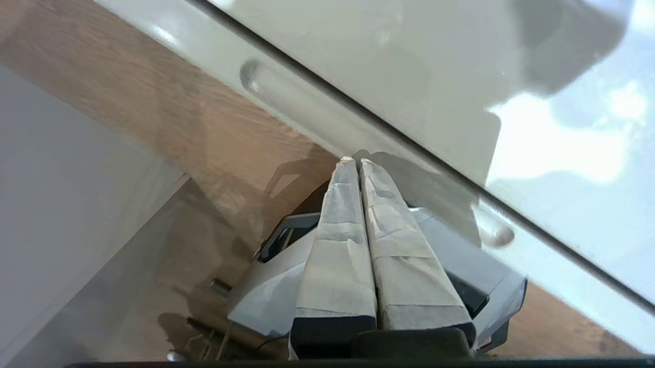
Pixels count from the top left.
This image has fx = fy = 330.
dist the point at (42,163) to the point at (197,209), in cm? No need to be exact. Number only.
39
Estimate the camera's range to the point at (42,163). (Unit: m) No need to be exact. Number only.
0.77
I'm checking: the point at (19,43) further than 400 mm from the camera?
Yes
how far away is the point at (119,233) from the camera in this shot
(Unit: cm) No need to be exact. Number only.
76
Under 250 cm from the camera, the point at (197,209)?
Yes
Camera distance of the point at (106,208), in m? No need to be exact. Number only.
0.78
